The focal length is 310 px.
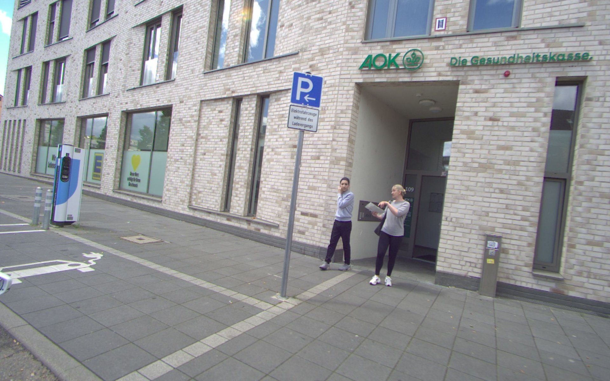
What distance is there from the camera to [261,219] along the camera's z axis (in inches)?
320

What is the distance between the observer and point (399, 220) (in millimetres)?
5265

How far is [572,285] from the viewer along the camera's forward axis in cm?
516

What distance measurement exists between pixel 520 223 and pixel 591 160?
1.41 metres

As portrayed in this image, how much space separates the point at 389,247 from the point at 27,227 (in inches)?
304

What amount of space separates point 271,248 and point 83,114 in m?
14.2

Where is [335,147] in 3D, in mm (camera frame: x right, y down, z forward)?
(633, -1088, 6830)

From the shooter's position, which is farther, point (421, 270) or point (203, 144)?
point (203, 144)

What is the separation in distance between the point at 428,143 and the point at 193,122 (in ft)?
25.4

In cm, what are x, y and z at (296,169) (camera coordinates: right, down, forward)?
(-24, -68, 741)

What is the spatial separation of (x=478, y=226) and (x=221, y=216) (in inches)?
253

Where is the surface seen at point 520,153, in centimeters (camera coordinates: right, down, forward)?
(374, -77, 548)

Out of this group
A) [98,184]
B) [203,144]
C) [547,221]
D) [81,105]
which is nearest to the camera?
[547,221]

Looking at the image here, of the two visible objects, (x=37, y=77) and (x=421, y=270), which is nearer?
(x=421, y=270)

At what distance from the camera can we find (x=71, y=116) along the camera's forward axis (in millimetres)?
16702

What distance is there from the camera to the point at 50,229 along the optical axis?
6893 mm

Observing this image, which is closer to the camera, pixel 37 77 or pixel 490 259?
pixel 490 259

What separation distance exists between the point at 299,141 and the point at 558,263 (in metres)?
5.46

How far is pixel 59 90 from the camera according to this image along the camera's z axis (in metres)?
18.2

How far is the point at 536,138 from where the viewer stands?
17.7ft

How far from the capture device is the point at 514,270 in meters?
5.47

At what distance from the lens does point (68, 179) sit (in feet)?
23.3

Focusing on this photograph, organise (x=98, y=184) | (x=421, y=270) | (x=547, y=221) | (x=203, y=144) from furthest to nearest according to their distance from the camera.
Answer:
(x=98, y=184) > (x=203, y=144) > (x=421, y=270) > (x=547, y=221)
